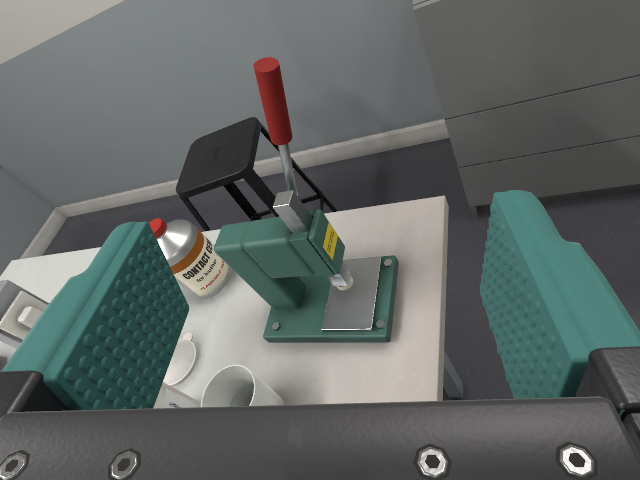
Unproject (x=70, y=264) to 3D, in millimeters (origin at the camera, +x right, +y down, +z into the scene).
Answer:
(-661, 65, 1154)

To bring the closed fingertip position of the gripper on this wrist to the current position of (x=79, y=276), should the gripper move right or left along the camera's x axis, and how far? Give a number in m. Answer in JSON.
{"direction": "left", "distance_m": 0.060}

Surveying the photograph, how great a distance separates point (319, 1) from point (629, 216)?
1.262 metres

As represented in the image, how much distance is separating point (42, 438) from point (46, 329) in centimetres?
3.4

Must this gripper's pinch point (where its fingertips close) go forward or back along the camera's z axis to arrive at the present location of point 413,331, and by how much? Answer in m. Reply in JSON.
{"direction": "forward", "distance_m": 0.486}

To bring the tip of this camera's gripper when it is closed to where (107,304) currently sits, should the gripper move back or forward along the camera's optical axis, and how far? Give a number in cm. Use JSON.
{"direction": "back", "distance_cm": 2.8}

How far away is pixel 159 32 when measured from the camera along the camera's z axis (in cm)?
179.2

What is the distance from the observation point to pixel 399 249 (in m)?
0.714

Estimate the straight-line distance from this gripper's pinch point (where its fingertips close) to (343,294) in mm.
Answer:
546

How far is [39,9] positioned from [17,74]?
0.470m

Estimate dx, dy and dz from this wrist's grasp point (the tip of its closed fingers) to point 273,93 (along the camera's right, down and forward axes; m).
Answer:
(-0.046, -0.149, 0.296)

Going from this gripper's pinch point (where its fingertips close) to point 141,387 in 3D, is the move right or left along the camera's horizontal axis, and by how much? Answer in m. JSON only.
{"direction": "left", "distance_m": 0.048}

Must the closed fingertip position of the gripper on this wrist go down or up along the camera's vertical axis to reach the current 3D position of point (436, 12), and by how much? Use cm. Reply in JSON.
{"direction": "up", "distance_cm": 54.5}

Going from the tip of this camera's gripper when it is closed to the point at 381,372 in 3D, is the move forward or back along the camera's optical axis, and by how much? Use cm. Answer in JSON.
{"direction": "forward", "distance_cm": 47.0}

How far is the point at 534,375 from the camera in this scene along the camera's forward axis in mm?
90

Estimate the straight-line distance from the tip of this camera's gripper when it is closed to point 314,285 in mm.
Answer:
590

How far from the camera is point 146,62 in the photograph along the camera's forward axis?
1925 mm

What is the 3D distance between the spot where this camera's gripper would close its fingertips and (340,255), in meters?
0.459

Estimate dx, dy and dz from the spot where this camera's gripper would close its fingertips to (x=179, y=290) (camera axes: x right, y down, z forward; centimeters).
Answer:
(-4.6, 1.1, 0.9)

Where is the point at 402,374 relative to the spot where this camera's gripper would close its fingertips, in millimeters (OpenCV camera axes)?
(111, 176, 455)
